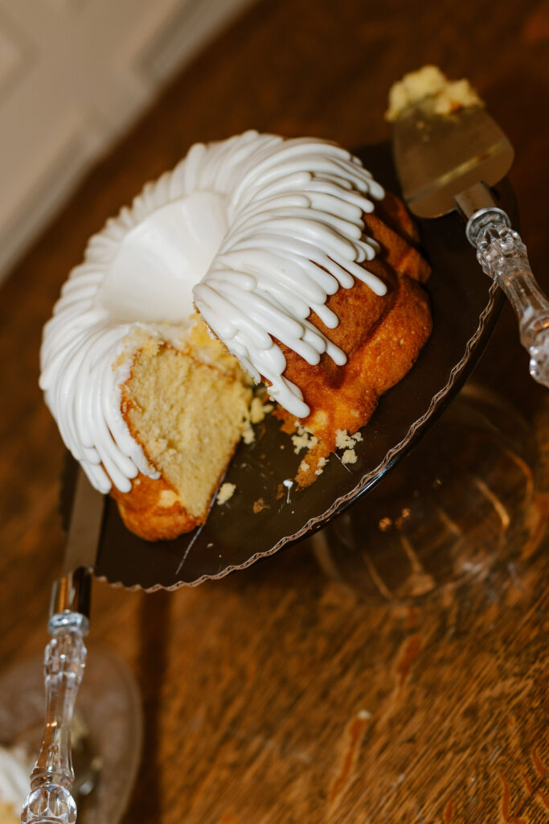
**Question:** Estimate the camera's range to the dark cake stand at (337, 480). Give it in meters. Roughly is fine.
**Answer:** 0.62 meters

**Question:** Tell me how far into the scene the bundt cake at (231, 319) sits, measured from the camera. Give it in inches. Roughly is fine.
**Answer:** 24 inches

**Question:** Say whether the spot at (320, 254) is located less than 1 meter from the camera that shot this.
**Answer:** yes

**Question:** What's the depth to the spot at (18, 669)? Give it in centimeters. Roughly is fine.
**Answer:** 83 centimeters

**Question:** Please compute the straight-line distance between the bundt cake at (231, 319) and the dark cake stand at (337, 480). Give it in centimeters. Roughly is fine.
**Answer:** 10 centimeters

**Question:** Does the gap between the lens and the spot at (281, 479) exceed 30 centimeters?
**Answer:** yes

